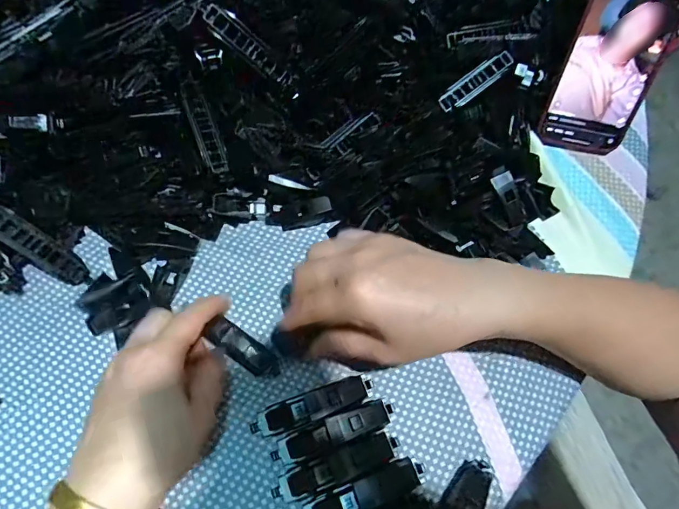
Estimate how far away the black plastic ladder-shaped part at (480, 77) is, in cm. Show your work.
Endpoints: (441, 107), (510, 55)
Actual size ≈ 7.5 cm
Size in pixels = √((510 − 441)² + (107 − 55)²) = 86 px
Focal length ≈ 430 px
Depth = focal length × actual size ÷ size in pixels = 430 × 7.5 ÷ 86 = 37.5 cm
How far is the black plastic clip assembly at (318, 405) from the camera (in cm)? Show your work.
Endpoints: (250, 430), (371, 383)
Actual size ≈ 8.5 cm
Size in pixels = √((371 − 250)² + (430 − 383)²) = 130 px
Depth = focal length × actual size ÷ size in pixels = 430 × 8.5 ÷ 130 = 28.1 cm
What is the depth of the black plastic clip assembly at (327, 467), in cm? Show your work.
Endpoints: (273, 497), (396, 441)
Actual size ≈ 8.5 cm
Size in pixels = √((396 − 273)² + (497 − 441)²) = 135 px
Depth = focal length × actual size ÷ size in pixels = 430 × 8.5 ÷ 135 = 27.1 cm
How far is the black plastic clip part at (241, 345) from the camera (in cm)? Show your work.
Endpoints: (208, 322), (278, 374)
Actual size ≈ 6.0 cm
Size in pixels = √((278 − 208)² + (374 − 322)²) = 87 px
Depth = focal length × actual size ÷ size in pixels = 430 × 6.0 ÷ 87 = 29.7 cm
